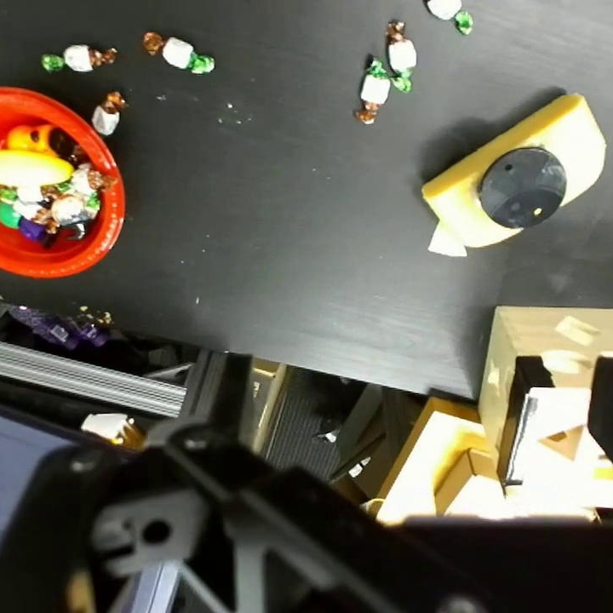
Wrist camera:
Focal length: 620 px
**Question:** Which side of the glossy plastic bowl @ (46, 261) do I nudge, right or left, so it ends up farther from the middle of the image?
a. right b. left
**Answer:** a. right

**Question:** Which way, left or right, is the wrong direction to pan the camera to centre the glossy plastic bowl @ (46, 261)?
a. right b. left
**Answer:** a. right

